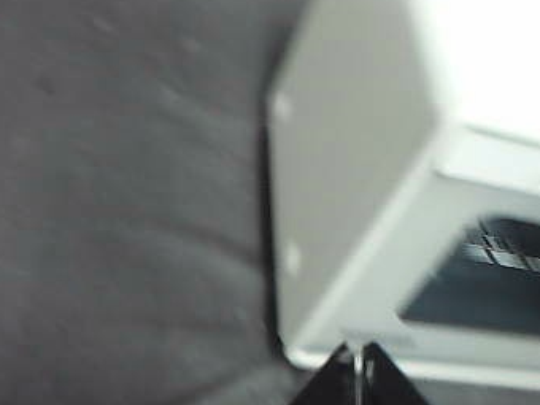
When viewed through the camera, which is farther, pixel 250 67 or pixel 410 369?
pixel 250 67

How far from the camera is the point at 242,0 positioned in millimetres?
630

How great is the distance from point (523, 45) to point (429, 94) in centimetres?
6.0

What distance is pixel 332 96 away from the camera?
14.34 inches

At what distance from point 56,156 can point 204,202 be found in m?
0.089

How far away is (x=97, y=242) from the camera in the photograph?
413 millimetres

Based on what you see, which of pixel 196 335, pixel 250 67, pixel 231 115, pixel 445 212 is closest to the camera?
pixel 445 212

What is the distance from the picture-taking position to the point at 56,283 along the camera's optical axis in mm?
388

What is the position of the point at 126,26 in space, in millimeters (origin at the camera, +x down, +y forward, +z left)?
(-131, 551, 105)

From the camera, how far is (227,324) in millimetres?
402

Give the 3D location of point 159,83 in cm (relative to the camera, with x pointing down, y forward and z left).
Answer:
(-8.4, 51.9, 7.7)

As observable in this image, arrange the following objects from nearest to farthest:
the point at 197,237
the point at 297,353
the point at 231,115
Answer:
the point at 297,353, the point at 197,237, the point at 231,115

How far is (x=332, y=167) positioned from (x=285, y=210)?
0.070 metres

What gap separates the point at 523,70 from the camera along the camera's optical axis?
27.4cm

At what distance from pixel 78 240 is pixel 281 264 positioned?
112 millimetres

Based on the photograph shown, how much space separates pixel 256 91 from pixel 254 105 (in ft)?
0.059

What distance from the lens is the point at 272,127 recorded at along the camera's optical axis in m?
0.472

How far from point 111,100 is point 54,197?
9.5 centimetres

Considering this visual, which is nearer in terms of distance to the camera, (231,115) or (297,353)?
(297,353)

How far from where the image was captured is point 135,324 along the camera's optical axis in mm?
386

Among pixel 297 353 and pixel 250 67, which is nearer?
pixel 297 353

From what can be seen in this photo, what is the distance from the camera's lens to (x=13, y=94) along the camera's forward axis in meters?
0.468

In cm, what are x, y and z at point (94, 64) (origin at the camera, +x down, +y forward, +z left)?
(-9.4, 51.0, 11.8)
